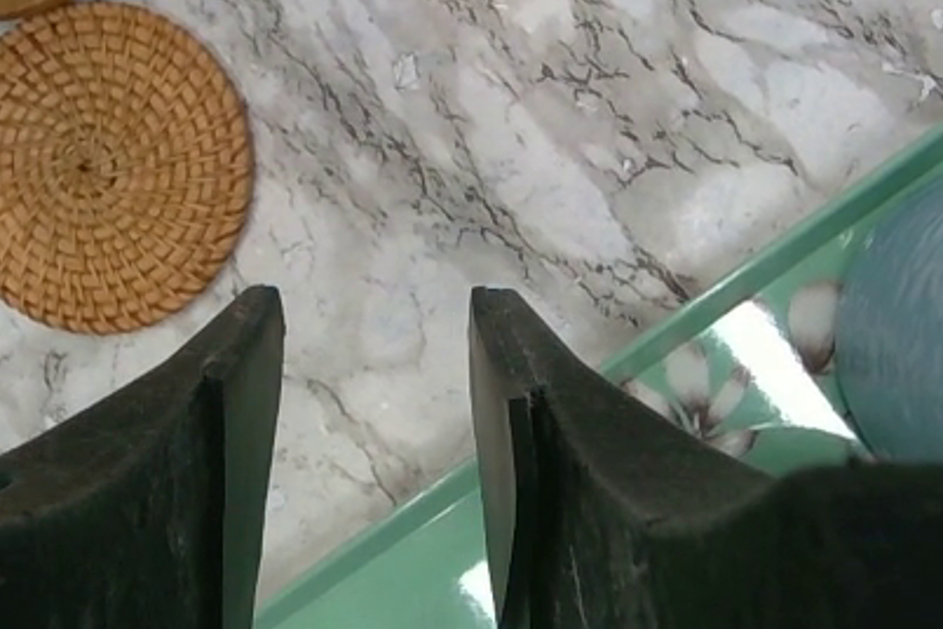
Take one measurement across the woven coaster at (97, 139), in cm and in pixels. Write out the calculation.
Physical span ≈ 10.5 cm
Edges: (42, 319), (153, 15)
Span in pixels = √((153 − 42)² + (319 − 15)²) = 324 px
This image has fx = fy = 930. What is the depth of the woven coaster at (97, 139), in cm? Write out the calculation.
Depth = focal length × physical span ÷ span in pixels = 930 × 10.5 ÷ 324 = 30.1 cm
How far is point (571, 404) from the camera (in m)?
0.094
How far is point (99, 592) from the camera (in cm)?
6.1
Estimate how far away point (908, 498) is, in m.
0.034
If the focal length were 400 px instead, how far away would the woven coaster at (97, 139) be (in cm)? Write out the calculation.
Depth = focal length × physical span ÷ span in pixels = 400 × 10.5 ÷ 324 = 13.0 cm
